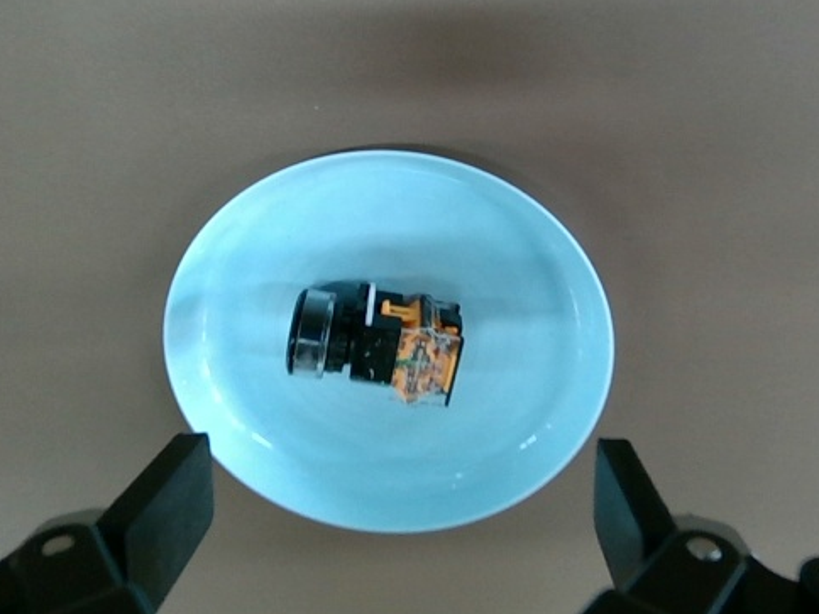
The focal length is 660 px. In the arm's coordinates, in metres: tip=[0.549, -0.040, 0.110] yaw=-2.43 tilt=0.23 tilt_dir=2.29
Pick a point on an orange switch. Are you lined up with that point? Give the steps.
Orange switch: at (376, 344)
Where the gripper would land: (423, 261)
Gap right in the image ≈ -0.018 m
Gap up in the image ≈ -0.023 m
Image right, in the arm's axes = (cos(yaw), sin(yaw)) = (cos(-2.43), sin(-2.43)) = (-0.757, -0.653)
Image up, in the arm's axes = (-sin(yaw), cos(yaw)) = (0.653, -0.757)
Move = gap right × image right + gap up × image up = -0.018 × (-0.757, -0.653) + (-0.023) × (0.653, -0.757) = (-0.001, 0.029) m
Target = tip + move = (0.549, -0.040) + (-0.001, 0.029) = (0.548, -0.011) m
Length of the move = √((-0.001)² + 0.029²) = 0.029 m
Lined up (within 0.02 m)? 0.029 ≥ 0.02, so no
